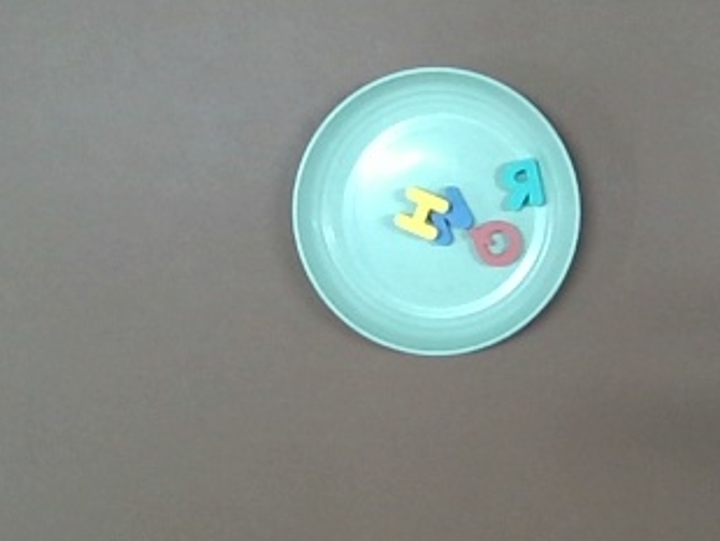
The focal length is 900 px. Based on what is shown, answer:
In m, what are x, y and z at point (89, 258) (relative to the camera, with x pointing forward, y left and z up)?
(0.689, 0.195, 0.009)

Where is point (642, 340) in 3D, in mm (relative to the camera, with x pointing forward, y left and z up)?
(633, -204, -51)

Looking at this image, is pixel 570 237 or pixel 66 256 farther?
pixel 66 256

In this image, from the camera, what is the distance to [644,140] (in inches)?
24.36

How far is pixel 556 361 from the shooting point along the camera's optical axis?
0.64 m

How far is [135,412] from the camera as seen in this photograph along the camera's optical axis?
27.40 inches

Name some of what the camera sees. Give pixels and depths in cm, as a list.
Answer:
- green plate (347, 219): 65.0 cm

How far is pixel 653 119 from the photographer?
616 millimetres

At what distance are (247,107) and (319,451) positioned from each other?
0.26 m

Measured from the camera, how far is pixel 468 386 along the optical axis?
0.66 metres

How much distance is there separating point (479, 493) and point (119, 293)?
0.30 metres

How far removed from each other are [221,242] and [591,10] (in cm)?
31.2

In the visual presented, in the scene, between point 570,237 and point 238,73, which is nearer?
point 570,237

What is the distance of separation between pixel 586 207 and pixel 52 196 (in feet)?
1.27

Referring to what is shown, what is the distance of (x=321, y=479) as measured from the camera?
68.0cm

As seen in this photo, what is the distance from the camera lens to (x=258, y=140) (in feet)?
2.17

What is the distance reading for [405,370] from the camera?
0.66 m
